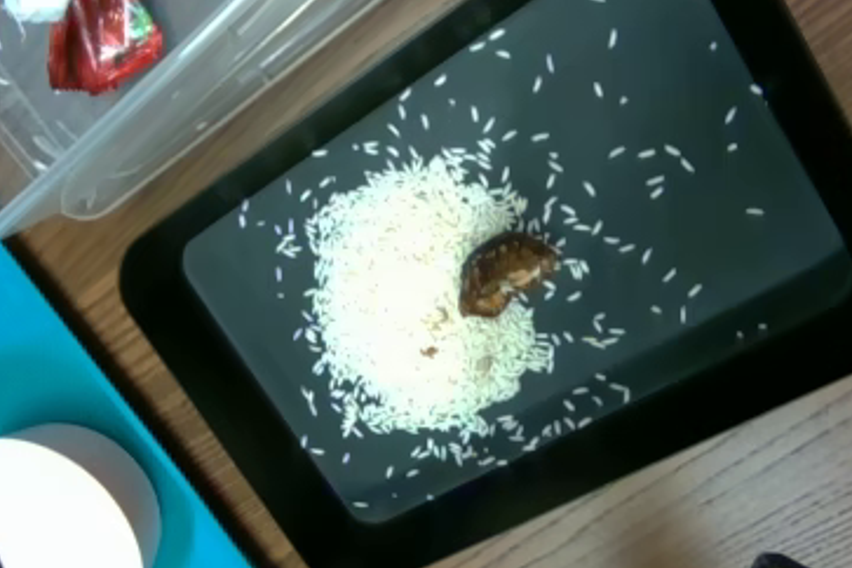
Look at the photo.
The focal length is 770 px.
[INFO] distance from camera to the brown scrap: 303 mm.
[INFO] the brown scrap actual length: 40 mm.
